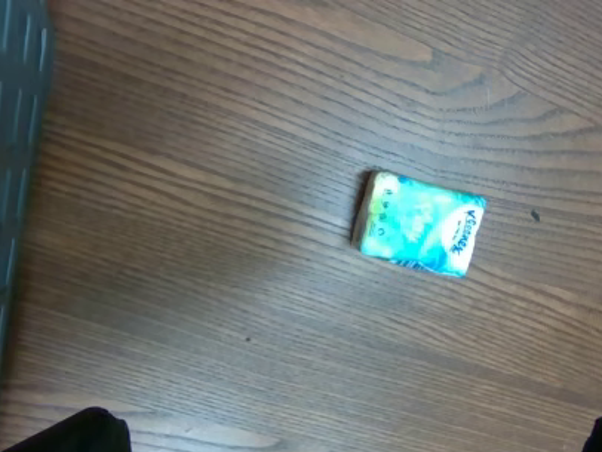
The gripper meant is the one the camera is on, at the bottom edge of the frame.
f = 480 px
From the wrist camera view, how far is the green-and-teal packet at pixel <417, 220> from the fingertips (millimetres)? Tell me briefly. roughly 216 millimetres
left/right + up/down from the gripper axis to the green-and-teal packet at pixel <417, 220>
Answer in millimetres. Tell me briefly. Shift 40 millimetres to the right and 32 millimetres down.
